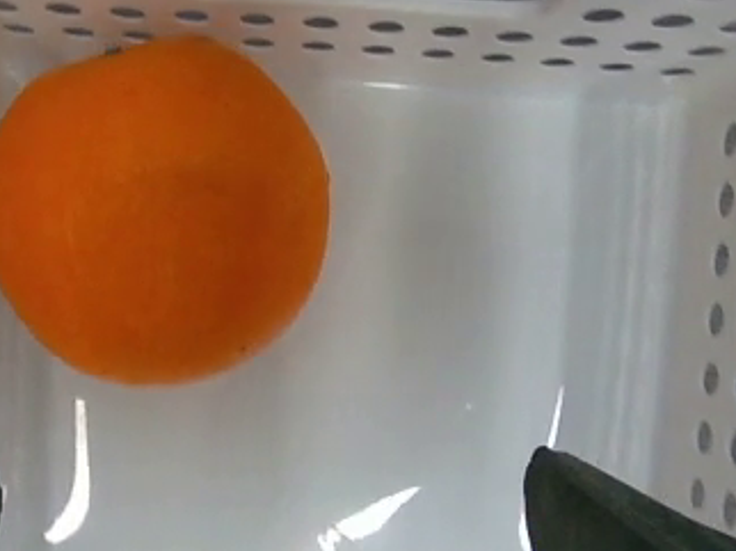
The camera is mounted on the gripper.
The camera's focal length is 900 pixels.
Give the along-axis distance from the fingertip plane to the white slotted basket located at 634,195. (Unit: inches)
4.1 in

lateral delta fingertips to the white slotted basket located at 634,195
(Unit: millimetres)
Right by 99 mm

